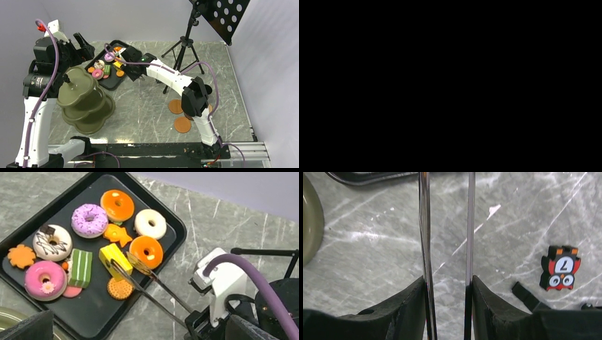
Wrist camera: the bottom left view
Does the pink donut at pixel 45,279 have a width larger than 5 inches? No
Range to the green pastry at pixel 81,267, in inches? 20.7 inches
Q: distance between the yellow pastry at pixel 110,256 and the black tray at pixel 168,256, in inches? 5.0 inches
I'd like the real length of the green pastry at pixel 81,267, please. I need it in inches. 2.7 inches
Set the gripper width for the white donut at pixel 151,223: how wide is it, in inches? 2.7 inches
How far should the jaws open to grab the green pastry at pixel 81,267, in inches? 1.4 inches
